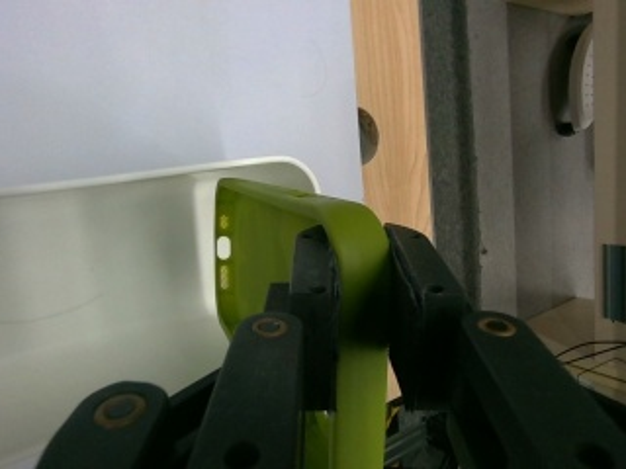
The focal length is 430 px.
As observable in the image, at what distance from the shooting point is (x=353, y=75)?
1.086 feet

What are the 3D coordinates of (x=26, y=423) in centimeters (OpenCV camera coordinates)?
(-15.0, 9.9, 22.4)

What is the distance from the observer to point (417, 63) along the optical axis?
393 mm

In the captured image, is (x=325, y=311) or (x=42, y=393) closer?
(x=325, y=311)

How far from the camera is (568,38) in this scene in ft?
5.481

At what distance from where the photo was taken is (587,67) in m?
1.526

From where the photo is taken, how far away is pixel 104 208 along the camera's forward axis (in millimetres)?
242

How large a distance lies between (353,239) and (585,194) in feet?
6.883

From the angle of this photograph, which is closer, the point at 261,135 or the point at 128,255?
the point at 128,255

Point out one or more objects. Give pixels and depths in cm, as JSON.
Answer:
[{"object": "green phone case", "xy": [343, 256], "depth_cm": 8.8}, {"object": "white bin", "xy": [53, 274], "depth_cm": 23.1}]

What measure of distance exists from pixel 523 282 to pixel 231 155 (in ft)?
5.236

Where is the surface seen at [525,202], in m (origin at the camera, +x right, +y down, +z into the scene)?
(0.798, -0.122, 1.579)

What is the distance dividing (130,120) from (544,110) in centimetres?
174.3

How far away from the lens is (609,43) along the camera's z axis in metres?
1.091

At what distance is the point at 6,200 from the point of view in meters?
0.217

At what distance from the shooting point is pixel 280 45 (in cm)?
29.6

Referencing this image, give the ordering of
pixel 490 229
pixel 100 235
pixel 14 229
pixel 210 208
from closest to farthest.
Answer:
pixel 14 229 → pixel 100 235 → pixel 210 208 → pixel 490 229

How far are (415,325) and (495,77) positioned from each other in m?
1.595
